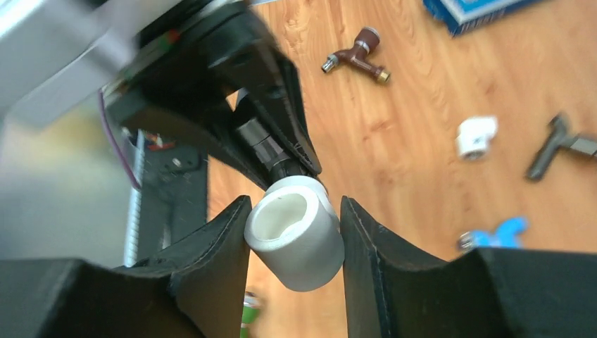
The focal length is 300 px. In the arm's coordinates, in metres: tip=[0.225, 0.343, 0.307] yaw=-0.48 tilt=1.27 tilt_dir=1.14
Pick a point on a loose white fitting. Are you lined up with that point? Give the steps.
Loose white fitting: pixel (475, 136)
Going straight down, the gripper lands at: (283, 203)
Error right in the picture ~ 0.213 m
Error up in the picture ~ 0.155 m
Picture right, in the arm's axes = (cos(yaw), sin(yaw)) = (cos(-0.48), sin(-0.48)) = (0.887, -0.462)
Picture up, in the arm's axes = (-sin(yaw), cos(yaw)) = (0.462, 0.887)
Move = error right * picture right + error up * picture up = 0.213 * (0.887, -0.462) + 0.155 * (0.462, 0.887) = (0.261, 0.039) m
Target = tip + move = (0.225, 0.343) + (0.261, 0.039) = (0.486, 0.382) m
Length of the move = sqrt(0.261**2 + 0.039**2) = 0.264 m
Lined up (within 0.02 m)? 0.264 >= 0.02, so no
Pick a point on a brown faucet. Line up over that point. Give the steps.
Brown faucet: pixel (355, 56)
Going straight down, the gripper lands at: (283, 203)
Error right in the picture ~ 0.065 m
Error up in the picture ~ 0.323 m
Picture right, in the arm's axes = (cos(yaw), sin(yaw)) = (cos(-0.48), sin(-0.48)) = (0.887, -0.462)
Picture up, in the arm's axes = (-sin(yaw), cos(yaw)) = (0.462, 0.887)
Move = error right * picture right + error up * picture up = 0.065 * (0.887, -0.462) + 0.323 * (0.462, 0.887) = (0.207, 0.256) m
Target = tip + move = (0.225, 0.343) + (0.207, 0.256) = (0.432, 0.599) m
Length of the move = sqrt(0.207**2 + 0.256**2) = 0.329 m
Lined up to begin with (within 0.02 m)? 0.329 >= 0.02, so no
